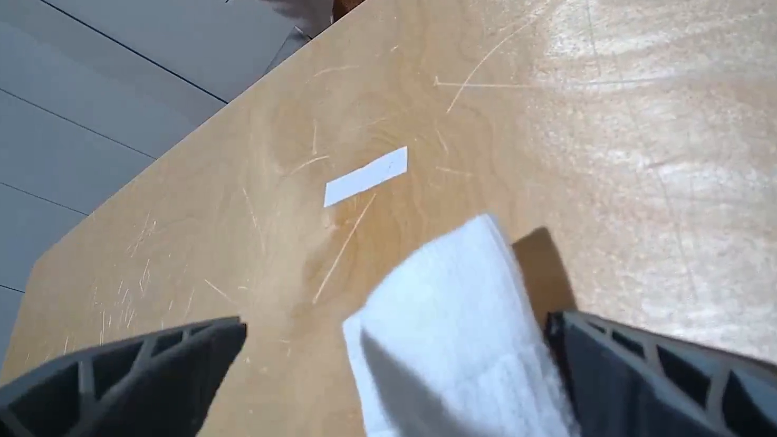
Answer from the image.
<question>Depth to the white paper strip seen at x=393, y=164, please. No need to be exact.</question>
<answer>18 cm</answer>
